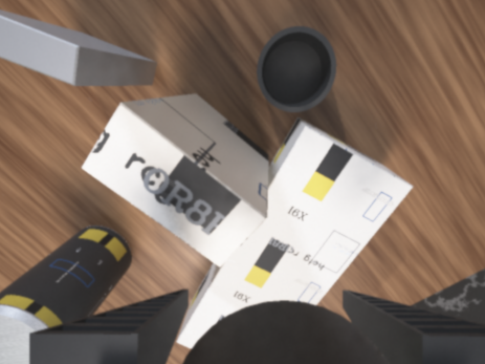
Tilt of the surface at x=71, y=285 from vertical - 0 degrees
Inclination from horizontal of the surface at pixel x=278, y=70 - 0 degrees
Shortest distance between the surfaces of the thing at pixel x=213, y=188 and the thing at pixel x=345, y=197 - 0.6 centimetres
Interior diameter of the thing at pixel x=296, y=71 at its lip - 4.9 centimetres
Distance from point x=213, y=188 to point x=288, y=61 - 14.9 centimetres
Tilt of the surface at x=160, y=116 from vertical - 0 degrees
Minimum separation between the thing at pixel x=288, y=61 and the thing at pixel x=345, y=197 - 0.8 centimetres
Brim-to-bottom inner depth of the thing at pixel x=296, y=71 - 3.2 centimetres
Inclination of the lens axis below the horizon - 70 degrees
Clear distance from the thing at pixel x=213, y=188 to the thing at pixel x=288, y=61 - 3.6 centimetres
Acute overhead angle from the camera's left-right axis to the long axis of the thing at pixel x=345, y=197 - 63 degrees
